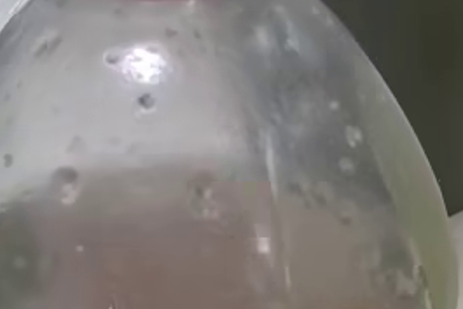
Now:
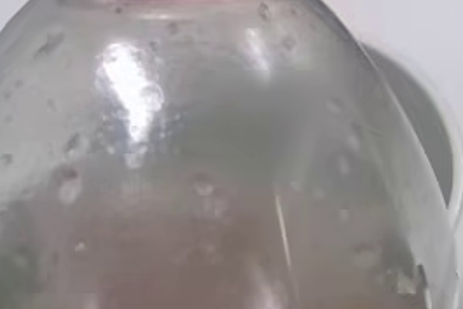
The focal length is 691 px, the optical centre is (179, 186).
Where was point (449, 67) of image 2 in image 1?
out of view
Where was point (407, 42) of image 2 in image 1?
out of view
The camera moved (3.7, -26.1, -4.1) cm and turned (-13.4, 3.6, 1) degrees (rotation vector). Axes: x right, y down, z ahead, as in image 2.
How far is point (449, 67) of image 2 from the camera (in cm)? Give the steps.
In image 1: out of view, so can't triangulate
Depth by eye: about 65.0 cm
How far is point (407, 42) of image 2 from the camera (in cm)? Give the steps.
In image 1: out of view, so can't triangulate
Depth by eye: about 67.7 cm
